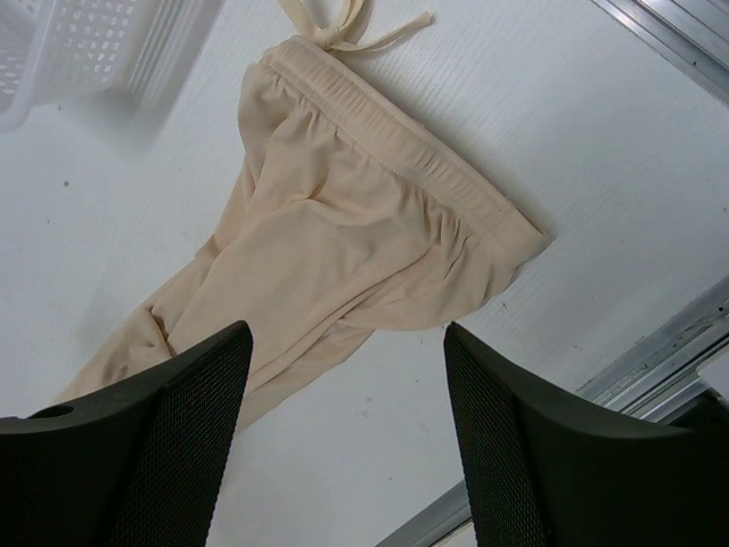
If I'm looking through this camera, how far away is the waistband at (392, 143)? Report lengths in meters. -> 0.275
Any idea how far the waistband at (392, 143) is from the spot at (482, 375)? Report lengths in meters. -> 0.203
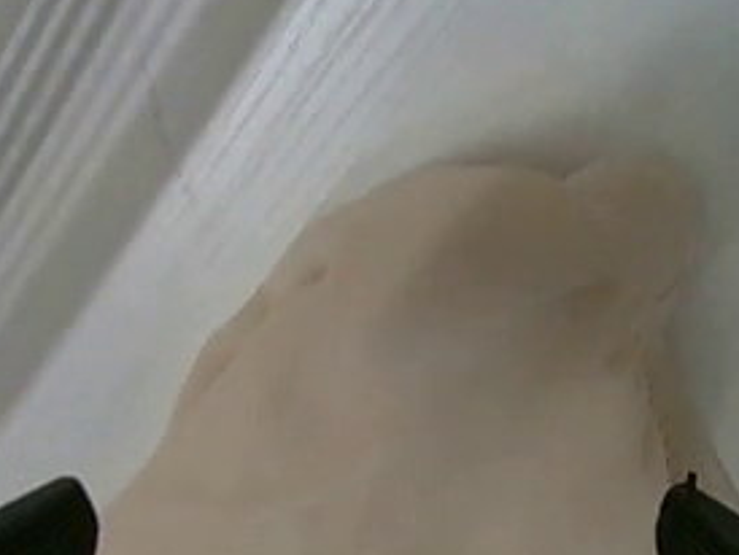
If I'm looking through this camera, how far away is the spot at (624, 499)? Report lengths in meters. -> 0.278
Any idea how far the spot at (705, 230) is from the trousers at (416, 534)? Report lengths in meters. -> 0.115
